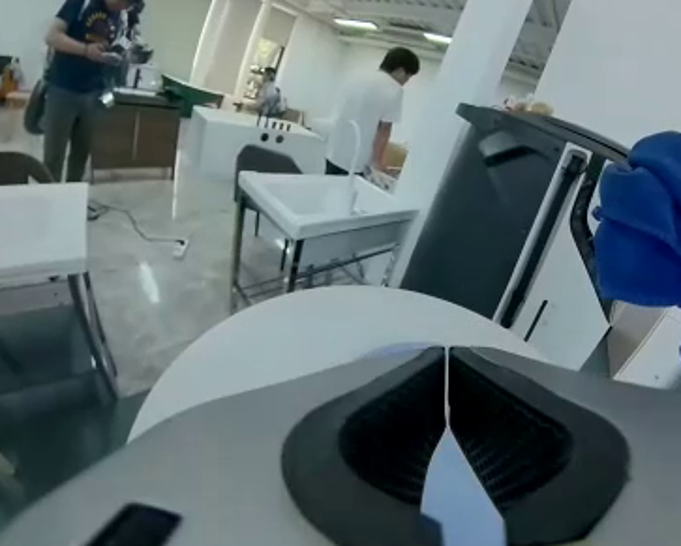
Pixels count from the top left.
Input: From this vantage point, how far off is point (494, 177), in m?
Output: I'd say 0.649 metres.
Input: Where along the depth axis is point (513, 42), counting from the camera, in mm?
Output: I'd estimate 900 millimetres.
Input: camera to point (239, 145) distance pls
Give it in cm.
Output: Estimated at 294.7 centimetres.
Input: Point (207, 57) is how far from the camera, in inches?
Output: Approximately 163.5 inches.
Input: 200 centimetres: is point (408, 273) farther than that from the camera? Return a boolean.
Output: false
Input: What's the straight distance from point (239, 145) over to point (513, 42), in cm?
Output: Straight line: 281.0 centimetres.
